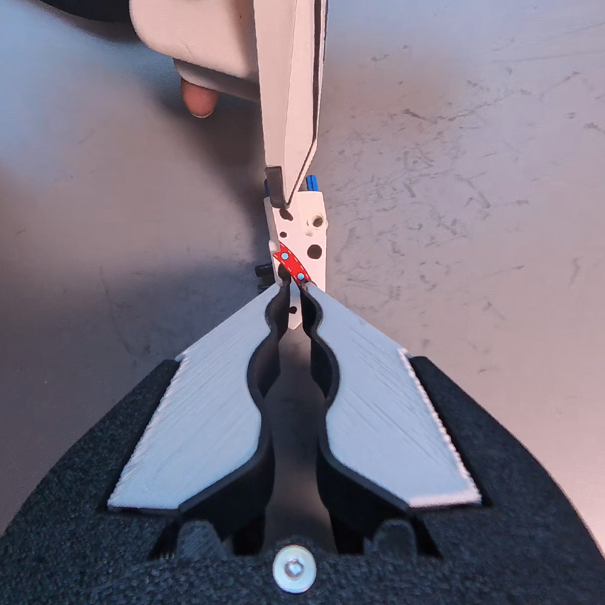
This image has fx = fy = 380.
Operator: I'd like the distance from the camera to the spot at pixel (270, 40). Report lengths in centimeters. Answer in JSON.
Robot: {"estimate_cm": 11.7}
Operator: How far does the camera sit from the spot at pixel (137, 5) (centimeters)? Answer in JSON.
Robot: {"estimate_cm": 12.7}
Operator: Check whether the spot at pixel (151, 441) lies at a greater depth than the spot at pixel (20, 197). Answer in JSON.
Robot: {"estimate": false}
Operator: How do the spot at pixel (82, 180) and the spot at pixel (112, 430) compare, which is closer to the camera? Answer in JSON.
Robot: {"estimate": "spot at pixel (112, 430)"}
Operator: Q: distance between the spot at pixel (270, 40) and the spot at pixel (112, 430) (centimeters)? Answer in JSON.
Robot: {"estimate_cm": 11.5}
